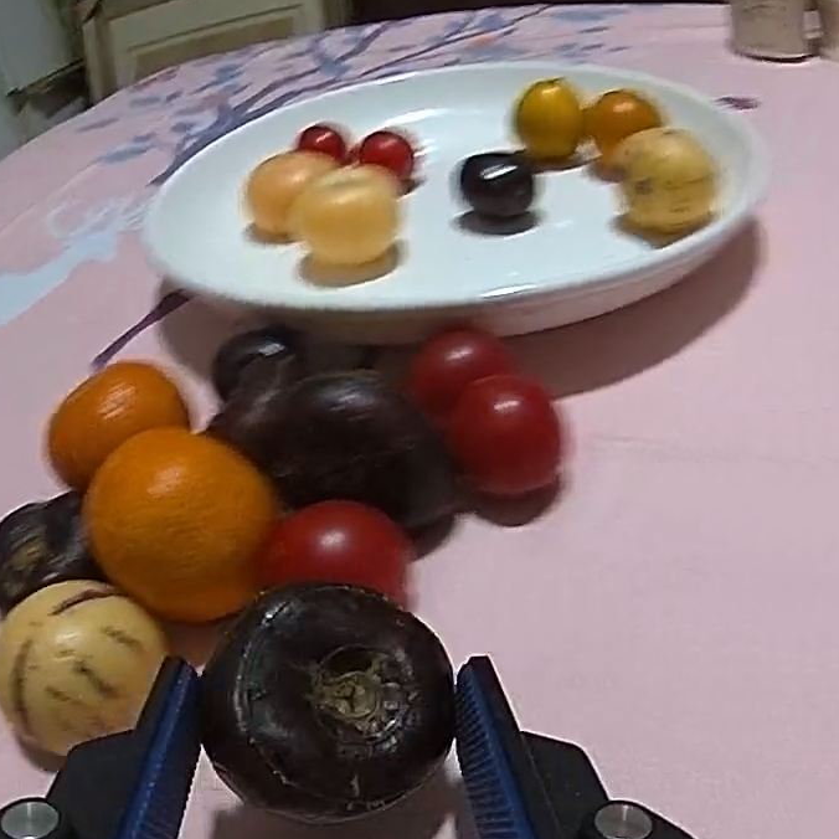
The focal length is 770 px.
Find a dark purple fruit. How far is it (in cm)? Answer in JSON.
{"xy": [325, 713], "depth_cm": 11.2}
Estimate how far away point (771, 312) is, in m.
0.223
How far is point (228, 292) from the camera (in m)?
0.232
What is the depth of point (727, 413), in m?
0.195
